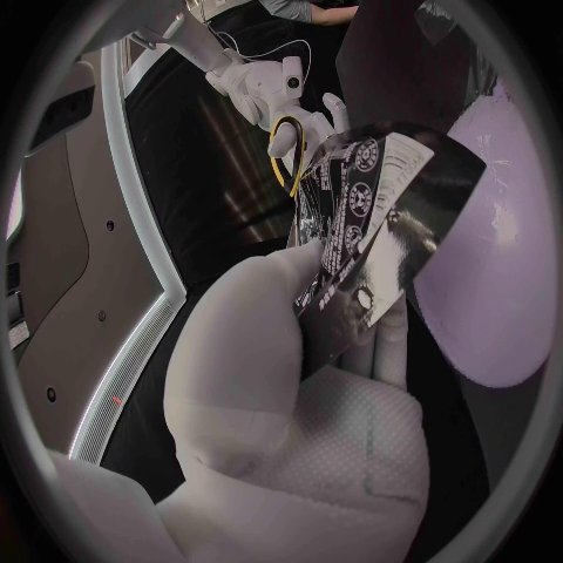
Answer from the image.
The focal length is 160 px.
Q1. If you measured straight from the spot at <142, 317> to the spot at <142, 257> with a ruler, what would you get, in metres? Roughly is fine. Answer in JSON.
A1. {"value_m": 0.40}

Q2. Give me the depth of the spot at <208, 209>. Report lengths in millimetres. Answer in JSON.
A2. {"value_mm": 1173}

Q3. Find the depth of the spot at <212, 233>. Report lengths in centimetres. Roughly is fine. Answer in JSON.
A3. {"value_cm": 127}

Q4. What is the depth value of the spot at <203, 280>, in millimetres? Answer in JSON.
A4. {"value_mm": 1465}

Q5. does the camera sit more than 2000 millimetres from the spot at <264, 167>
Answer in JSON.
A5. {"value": false}

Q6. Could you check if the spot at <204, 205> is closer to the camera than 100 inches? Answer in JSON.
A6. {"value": true}

